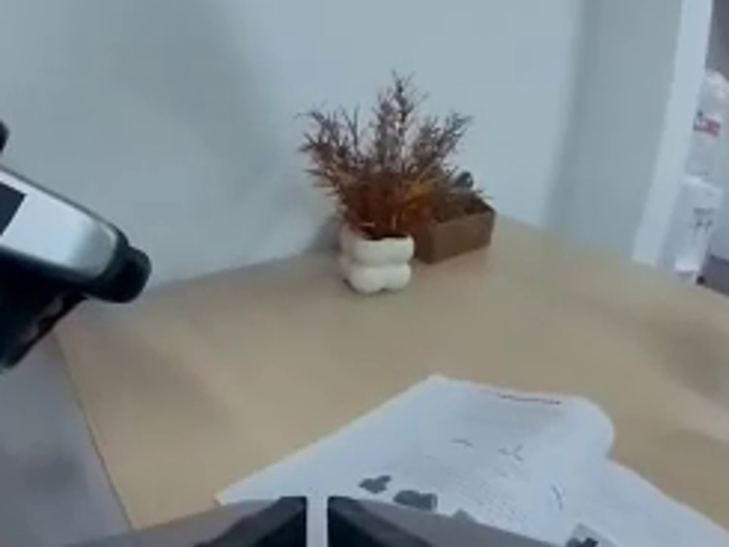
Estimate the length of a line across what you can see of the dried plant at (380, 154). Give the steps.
Physical span ≈ 19.9 cm
Opposite edges: (311, 112), (443, 193)
Span in pixels = √((443 - 311)² + (193 - 112)²) = 155 px
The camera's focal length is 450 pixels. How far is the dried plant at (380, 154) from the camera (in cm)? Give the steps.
Distance = focal length · physical span / span in pixels = 450 · 19.9 / 155 = 57.8 cm
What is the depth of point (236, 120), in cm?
60.9
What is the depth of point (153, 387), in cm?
41.2
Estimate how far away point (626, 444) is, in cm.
35.2
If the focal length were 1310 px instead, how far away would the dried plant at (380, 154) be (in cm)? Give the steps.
Distance = focal length · physical span / span in pixels = 1310 · 19.9 / 155 = 168.2 cm
